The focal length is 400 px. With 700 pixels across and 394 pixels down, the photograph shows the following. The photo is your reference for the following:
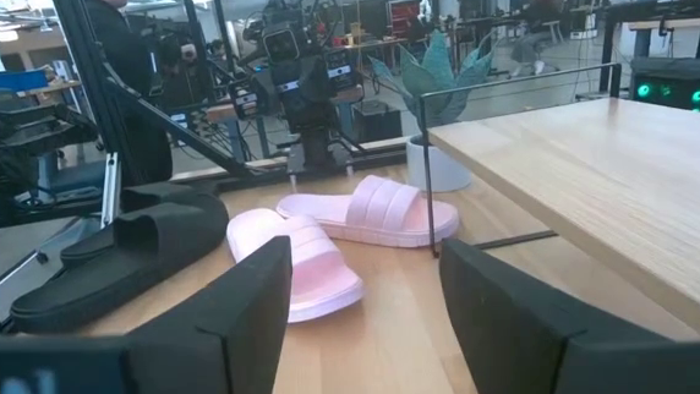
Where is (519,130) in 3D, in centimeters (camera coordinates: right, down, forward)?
(14.6, -5.8, 34.5)

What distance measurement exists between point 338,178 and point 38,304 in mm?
481

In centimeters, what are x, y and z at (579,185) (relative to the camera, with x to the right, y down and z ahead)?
(13.3, -0.7, 23.2)

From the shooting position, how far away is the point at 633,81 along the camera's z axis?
238.4cm

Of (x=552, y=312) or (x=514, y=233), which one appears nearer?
(x=552, y=312)

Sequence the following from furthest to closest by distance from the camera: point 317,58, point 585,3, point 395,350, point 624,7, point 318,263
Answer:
point 585,3, point 624,7, point 317,58, point 318,263, point 395,350

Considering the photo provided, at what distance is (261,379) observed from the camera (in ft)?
0.250

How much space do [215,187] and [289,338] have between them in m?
0.453

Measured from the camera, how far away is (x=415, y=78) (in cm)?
57.6

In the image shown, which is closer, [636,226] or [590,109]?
[636,226]

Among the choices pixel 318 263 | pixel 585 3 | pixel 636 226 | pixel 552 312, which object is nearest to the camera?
pixel 552 312

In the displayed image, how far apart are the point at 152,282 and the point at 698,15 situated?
2.668 m

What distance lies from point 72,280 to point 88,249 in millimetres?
68

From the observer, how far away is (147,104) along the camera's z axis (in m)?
0.653

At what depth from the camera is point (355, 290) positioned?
1.219 ft

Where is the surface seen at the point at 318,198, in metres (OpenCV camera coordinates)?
(-0.046, 0.002, 0.576)

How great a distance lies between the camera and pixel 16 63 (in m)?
3.050

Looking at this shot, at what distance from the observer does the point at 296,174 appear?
0.750 metres

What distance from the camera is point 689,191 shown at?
21.0cm

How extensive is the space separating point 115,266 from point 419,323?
37.0cm

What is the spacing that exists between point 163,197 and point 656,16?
273.1 centimetres

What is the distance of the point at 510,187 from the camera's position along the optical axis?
249 millimetres

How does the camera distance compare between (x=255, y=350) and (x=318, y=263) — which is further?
(x=318, y=263)
